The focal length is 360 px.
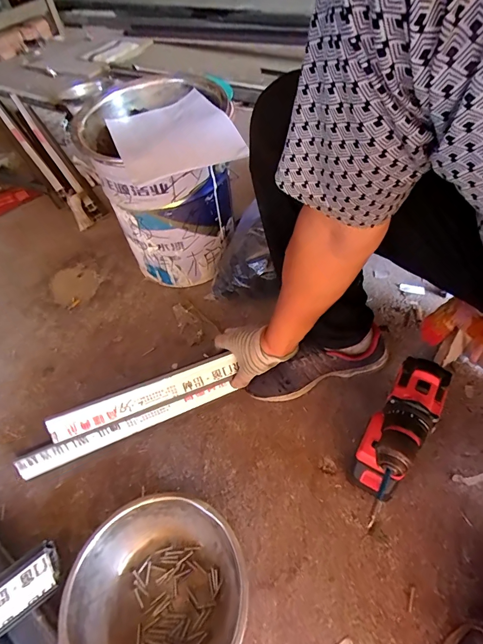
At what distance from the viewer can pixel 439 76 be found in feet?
0.66

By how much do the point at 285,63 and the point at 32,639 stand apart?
2507 millimetres

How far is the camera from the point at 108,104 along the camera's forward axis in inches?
31.40

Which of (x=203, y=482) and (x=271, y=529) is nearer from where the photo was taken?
(x=271, y=529)

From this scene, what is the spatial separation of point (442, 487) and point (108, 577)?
1.732 ft

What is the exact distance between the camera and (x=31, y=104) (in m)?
1.67

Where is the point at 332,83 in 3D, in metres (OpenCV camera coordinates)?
(0.064, -0.168, 0.256)

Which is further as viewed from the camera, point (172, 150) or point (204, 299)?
point (204, 299)

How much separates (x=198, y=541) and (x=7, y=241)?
3.204ft

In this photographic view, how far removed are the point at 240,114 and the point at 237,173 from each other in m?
0.93

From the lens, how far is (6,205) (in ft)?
3.90

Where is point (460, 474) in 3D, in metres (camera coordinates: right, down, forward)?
(0.355, 0.247, 0.588)

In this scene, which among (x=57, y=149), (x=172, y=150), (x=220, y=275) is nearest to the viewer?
(x=172, y=150)

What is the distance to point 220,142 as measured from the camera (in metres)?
0.63

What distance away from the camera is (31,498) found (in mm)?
627

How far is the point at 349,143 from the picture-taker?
28.0 centimetres

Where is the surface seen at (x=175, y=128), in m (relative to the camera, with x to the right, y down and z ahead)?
(-0.128, -0.376, 0.706)

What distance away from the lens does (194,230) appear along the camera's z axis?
0.79 meters

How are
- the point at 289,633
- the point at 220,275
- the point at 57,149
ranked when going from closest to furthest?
the point at 289,633, the point at 220,275, the point at 57,149

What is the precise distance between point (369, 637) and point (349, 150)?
587 mm

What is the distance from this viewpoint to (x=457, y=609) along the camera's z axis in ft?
1.59

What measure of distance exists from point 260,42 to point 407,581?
8.307ft
